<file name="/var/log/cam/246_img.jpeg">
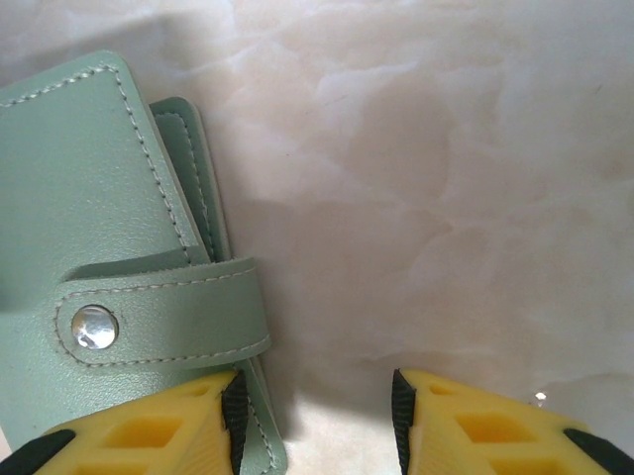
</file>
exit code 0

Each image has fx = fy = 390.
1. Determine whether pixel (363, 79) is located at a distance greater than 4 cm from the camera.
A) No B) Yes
B)
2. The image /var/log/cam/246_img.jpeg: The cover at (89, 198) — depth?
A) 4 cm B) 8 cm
B)
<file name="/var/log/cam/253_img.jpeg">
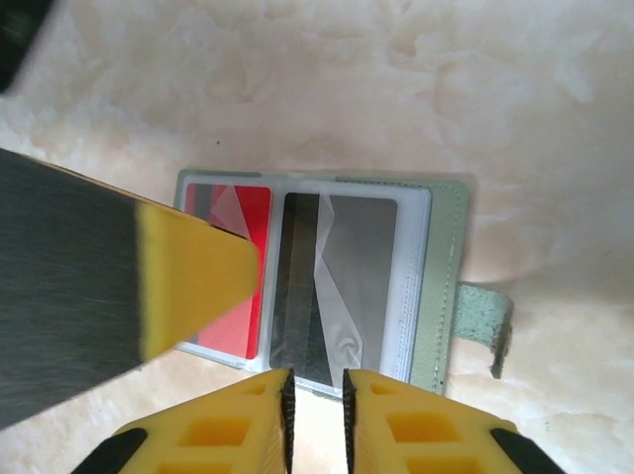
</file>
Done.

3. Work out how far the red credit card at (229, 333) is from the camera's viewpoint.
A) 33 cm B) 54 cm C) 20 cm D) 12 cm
C)
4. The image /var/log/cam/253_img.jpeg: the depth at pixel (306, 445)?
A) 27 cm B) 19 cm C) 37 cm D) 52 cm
B)
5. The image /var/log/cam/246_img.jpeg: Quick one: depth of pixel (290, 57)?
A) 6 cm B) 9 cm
B)
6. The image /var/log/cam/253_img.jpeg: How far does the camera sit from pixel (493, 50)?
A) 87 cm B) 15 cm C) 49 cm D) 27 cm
B)
